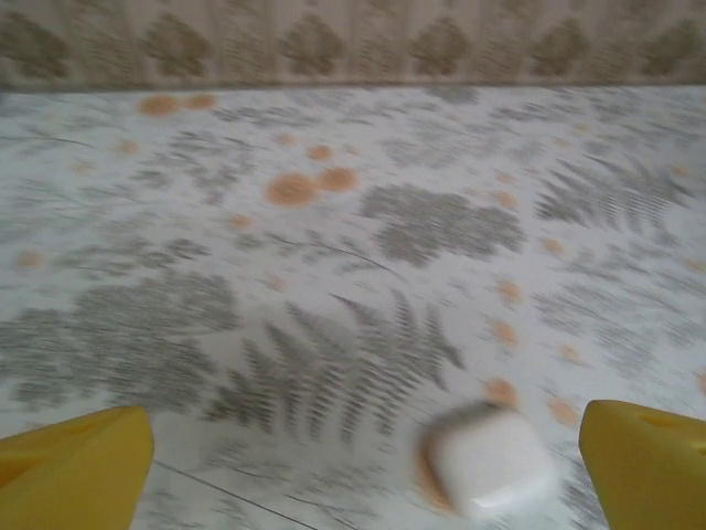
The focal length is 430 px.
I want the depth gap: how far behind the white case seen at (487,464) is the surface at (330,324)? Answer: 6.7 centimetres.
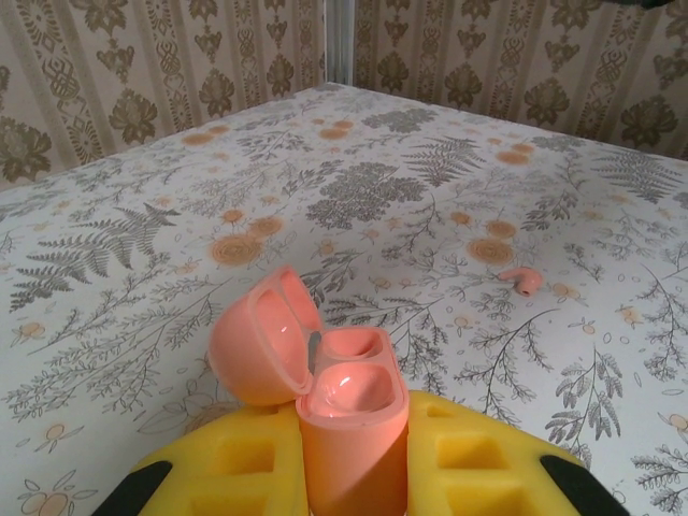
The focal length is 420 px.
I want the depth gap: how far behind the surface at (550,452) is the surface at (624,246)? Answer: 31.1 centimetres.
